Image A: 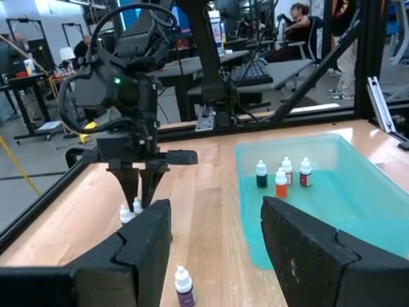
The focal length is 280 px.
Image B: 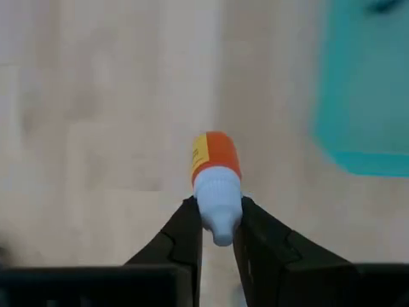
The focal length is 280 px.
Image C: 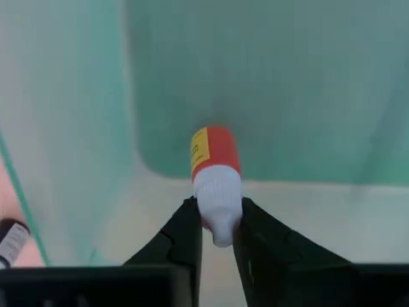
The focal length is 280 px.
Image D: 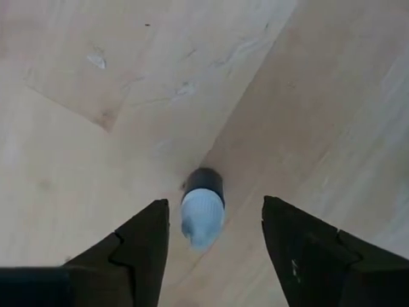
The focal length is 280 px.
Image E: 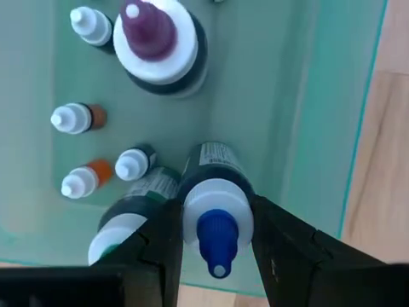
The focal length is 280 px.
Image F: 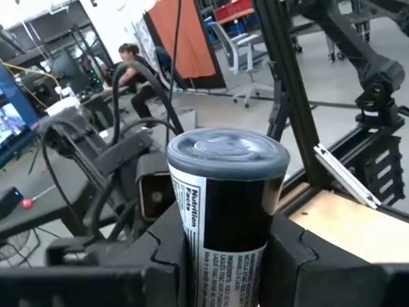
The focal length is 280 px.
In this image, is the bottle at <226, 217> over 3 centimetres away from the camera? Yes
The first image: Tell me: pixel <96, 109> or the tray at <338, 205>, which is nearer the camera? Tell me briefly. Pixel <96, 109> is nearer.
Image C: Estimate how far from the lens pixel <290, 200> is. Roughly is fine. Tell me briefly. Depth: 15 centimetres.
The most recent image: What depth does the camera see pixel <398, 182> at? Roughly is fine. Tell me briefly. It's about 70 centimetres away.
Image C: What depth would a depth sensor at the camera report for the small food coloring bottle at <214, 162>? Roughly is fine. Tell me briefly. 10 centimetres, roughly.
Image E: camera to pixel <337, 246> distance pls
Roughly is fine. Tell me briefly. 7 centimetres.
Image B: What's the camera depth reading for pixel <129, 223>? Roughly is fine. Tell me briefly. The depth is 27 centimetres.
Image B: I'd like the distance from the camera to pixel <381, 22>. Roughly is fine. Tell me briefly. Maybe 23 centimetres.
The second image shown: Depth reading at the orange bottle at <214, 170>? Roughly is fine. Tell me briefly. About 10 centimetres.
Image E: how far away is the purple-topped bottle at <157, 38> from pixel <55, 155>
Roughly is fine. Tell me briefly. They're about 15 centimetres apart.
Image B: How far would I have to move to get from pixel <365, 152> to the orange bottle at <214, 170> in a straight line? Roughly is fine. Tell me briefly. I get 20 centimetres.
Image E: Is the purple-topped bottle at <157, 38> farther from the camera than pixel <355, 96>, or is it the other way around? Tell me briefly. Probably pixel <355, 96>.
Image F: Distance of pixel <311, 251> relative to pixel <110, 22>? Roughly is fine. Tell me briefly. 556 centimetres or so.
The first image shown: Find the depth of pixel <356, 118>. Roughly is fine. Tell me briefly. I'd estimate 74 centimetres.
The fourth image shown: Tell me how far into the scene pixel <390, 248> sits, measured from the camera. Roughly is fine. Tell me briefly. 15 centimetres from the camera.
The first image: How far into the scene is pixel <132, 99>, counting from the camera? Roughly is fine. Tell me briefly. About 39 centimetres from the camera.
